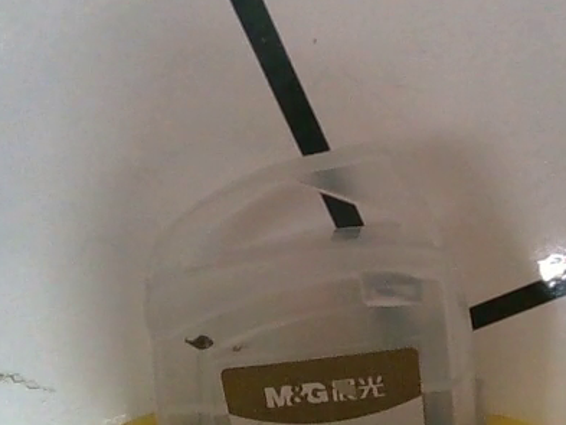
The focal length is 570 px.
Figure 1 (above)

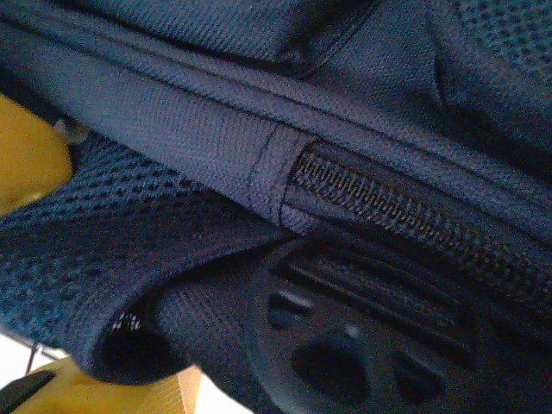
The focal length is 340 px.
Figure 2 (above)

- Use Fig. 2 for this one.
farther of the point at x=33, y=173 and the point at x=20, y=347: The point at x=20, y=347
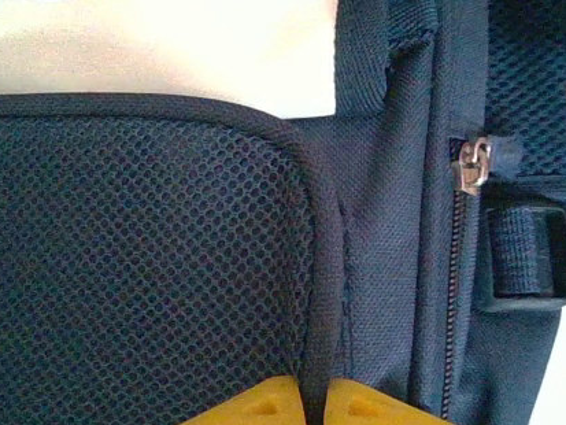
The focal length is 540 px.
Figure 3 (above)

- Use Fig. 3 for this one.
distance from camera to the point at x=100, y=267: 11.2 centimetres
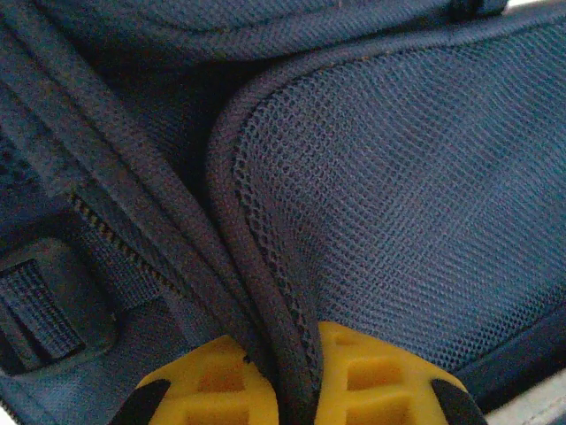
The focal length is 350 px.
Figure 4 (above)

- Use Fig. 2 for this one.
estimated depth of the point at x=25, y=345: 21.8 centimetres
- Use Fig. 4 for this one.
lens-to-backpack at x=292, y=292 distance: 7.3 centimetres
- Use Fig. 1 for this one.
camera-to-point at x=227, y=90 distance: 7.8 centimetres
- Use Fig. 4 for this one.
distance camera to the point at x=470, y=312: 12.4 centimetres
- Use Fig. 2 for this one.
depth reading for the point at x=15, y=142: 7.3 centimetres
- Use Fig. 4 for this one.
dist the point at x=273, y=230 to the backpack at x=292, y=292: 1.4 centimetres
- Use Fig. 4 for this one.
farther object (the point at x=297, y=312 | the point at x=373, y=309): The point at x=373, y=309
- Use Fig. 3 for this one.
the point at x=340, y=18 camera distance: 13.3 centimetres
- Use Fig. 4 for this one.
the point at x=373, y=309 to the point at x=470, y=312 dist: 4.2 centimetres
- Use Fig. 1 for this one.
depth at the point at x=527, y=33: 7.3 centimetres
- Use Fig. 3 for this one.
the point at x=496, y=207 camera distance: 15.7 centimetres
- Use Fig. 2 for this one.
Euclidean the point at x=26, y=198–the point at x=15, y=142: 1.2 centimetres
